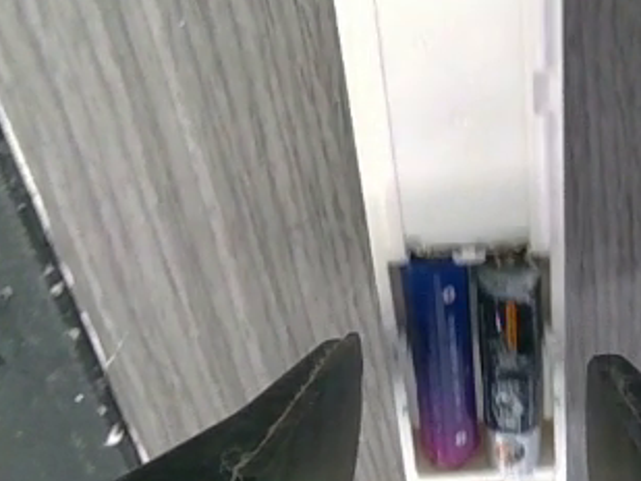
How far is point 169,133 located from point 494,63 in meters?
0.06

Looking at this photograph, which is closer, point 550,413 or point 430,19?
point 430,19

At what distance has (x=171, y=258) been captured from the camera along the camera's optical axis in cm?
16.8

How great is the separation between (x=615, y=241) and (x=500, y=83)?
0.05 metres

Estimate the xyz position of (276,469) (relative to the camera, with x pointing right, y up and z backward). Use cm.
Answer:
(-0.4, -2.3, -9.2)

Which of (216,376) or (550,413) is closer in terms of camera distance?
(550,413)

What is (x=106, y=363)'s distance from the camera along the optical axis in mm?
183

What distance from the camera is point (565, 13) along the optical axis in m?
0.13

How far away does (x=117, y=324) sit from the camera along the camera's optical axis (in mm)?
177

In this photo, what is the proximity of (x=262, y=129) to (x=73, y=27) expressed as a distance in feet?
0.10

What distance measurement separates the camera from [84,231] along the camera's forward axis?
167mm

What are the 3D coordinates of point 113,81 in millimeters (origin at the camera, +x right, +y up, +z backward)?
(-32, 25, -151)

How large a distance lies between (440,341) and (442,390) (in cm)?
1.1

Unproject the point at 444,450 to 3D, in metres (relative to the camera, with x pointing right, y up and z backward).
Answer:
(0.022, -0.037, -0.155)

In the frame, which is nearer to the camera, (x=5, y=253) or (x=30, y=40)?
(x=30, y=40)

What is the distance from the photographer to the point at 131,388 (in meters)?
0.19

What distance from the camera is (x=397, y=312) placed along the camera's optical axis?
140 mm

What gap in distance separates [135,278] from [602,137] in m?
0.09

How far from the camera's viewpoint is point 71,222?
0.544ft

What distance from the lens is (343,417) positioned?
0.13 meters

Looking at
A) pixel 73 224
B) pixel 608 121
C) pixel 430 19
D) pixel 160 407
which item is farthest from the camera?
pixel 160 407

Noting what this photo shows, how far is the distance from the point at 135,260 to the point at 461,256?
6.4cm

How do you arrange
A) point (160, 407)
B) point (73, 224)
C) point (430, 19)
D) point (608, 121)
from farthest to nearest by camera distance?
point (160, 407) > point (73, 224) > point (608, 121) > point (430, 19)
